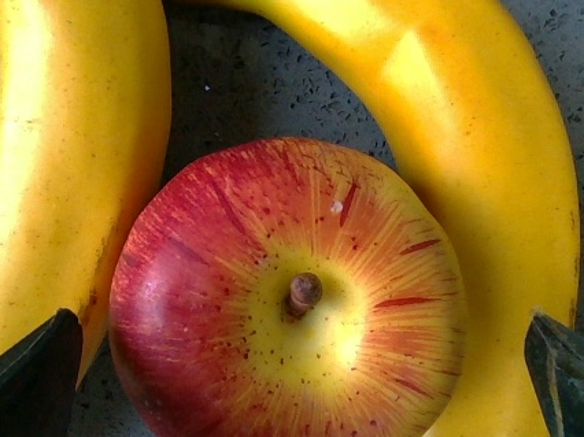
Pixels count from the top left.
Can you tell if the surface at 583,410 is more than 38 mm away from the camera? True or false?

True.

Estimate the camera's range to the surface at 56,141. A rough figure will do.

111 mm.

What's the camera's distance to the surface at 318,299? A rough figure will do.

Approximately 95 mm.

